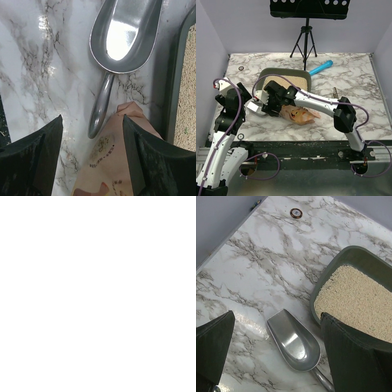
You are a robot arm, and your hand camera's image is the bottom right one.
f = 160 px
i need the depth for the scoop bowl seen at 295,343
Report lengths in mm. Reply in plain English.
The depth of the scoop bowl seen at 295,343 is 373 millimetres.

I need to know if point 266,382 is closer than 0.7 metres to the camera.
Yes

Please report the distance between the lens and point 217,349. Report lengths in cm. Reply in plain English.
The distance between the lens and point 217,349 is 11.0 centimetres.

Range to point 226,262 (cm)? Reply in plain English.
From the viewpoint of this photo, point 226,262 is 39.8 centimetres away.

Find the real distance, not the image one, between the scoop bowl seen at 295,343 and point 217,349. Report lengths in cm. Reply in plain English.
The 3D distance between the scoop bowl seen at 295,343 and point 217,349 comes to 28.0 centimetres.

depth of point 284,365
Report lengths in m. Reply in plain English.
Looking through the camera, point 284,365 is about 0.352 metres away.

